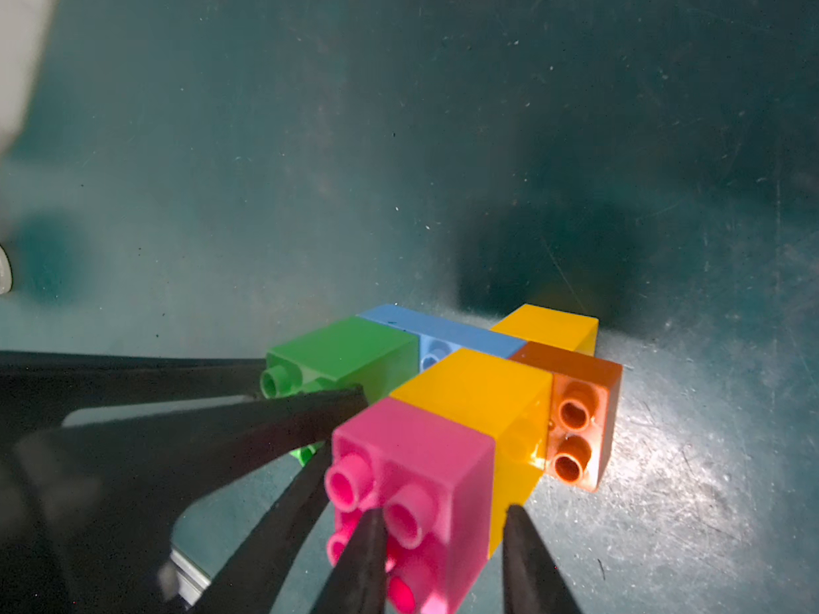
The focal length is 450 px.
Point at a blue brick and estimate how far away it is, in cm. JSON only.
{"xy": [443, 334], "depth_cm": 15.2}
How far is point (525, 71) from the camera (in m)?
0.18
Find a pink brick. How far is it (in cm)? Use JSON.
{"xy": [412, 461], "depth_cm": 8.6}
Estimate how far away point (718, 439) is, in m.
0.17
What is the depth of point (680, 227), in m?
0.16
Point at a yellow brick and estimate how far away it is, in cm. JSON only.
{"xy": [487, 392], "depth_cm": 11.2}
